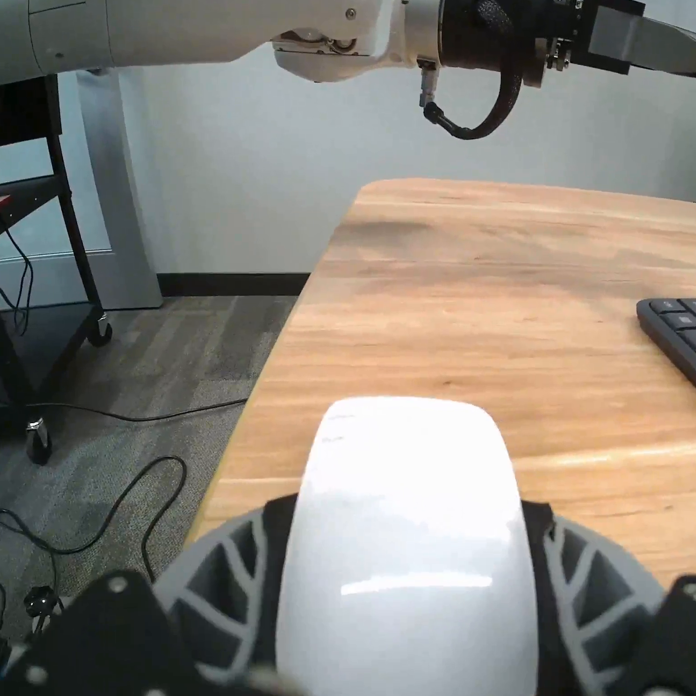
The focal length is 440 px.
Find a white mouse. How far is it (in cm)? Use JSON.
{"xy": [408, 617], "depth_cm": 8.0}
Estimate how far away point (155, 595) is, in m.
0.071
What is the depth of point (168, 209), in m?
1.665
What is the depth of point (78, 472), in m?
1.036
